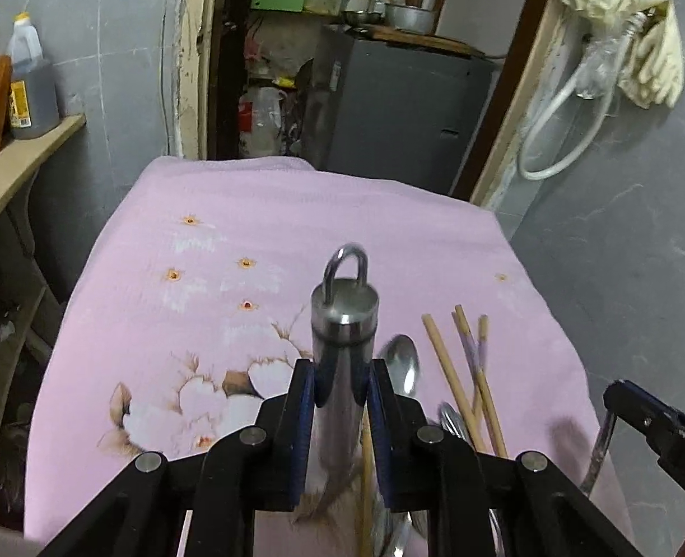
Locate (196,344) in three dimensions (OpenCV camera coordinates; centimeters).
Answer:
(-10.7, 4.8, 23.4)

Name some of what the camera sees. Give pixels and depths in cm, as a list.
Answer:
- worktop [232, 227]: 31.6 cm
- shiny oval spoon [402, 365]: 23.8 cm
- round polished steel handle [341, 339]: 9.6 cm

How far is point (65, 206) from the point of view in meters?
0.601

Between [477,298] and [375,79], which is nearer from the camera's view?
[477,298]

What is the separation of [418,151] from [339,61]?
15.47 inches

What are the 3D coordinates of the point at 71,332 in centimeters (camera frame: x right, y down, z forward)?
(-21.1, 4.1, 20.6)

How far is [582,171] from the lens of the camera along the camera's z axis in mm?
612

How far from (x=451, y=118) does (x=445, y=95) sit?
0.087m

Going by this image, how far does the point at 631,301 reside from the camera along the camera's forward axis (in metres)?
0.494

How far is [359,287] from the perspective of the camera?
0.334ft

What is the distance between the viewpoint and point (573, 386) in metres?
0.271

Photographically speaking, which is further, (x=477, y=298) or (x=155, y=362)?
(x=477, y=298)

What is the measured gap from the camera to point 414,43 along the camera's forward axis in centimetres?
83.4

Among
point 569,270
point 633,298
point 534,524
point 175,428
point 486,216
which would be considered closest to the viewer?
point 534,524

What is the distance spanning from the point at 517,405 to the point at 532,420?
0.020 meters

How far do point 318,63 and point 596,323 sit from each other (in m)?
1.248

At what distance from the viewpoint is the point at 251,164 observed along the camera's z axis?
1.376ft

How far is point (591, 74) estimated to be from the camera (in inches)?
16.68
